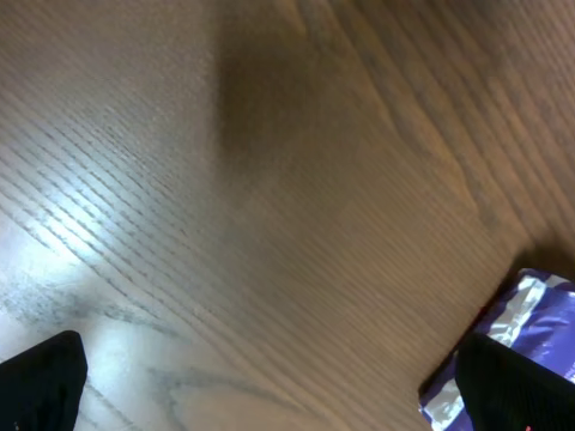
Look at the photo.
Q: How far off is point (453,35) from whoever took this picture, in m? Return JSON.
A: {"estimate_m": 0.228}
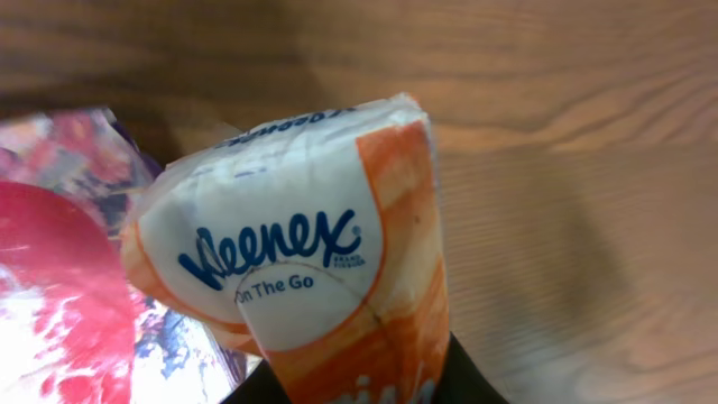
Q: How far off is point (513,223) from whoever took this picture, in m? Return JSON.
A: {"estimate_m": 0.252}
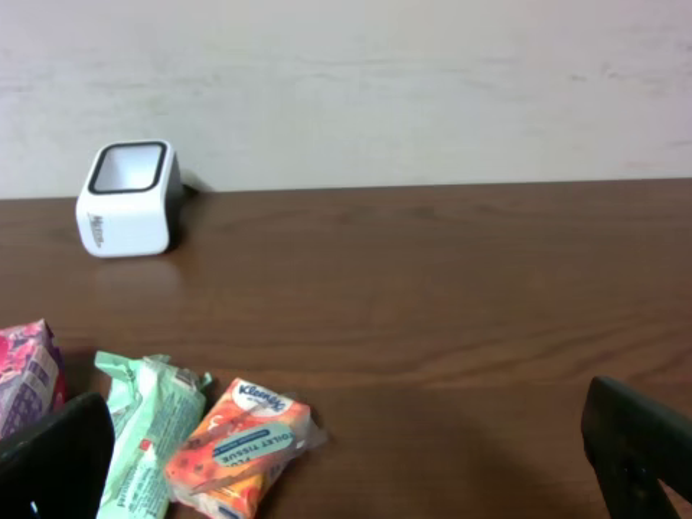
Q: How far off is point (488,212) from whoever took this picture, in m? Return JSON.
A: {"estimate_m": 0.535}
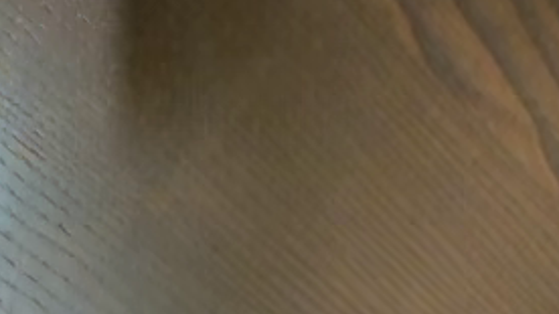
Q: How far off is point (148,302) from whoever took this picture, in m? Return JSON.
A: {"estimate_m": 0.233}
